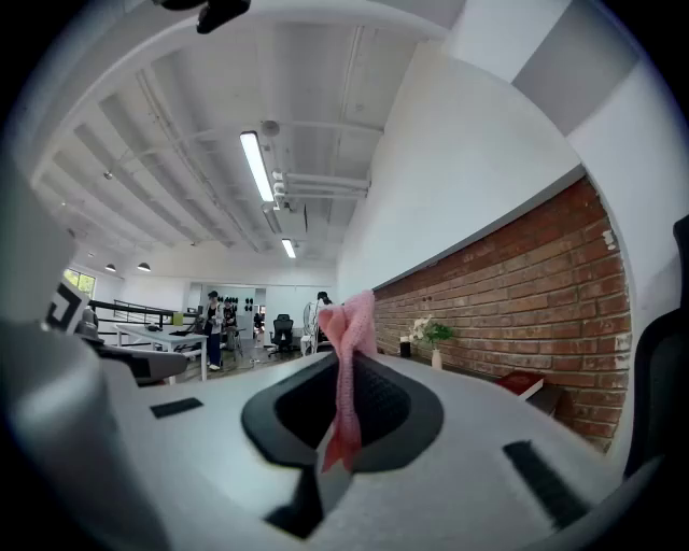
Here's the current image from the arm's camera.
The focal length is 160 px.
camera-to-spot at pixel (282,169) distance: 2.18 meters
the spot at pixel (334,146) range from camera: 1.85 meters
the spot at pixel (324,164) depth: 2.15 meters
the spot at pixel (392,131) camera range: 1.31 meters
